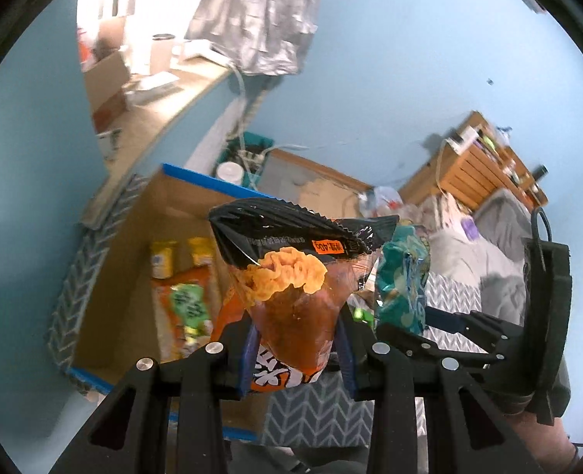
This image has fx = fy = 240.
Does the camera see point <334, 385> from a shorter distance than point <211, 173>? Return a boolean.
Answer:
true
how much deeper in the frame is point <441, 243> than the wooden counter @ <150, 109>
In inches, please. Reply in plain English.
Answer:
Around 23.6 in, I think.
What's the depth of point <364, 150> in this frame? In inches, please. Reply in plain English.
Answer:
Point <364, 150> sits about 53.0 in away.
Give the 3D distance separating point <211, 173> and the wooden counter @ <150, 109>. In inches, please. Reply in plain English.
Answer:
About 29.0 in, straight-line.
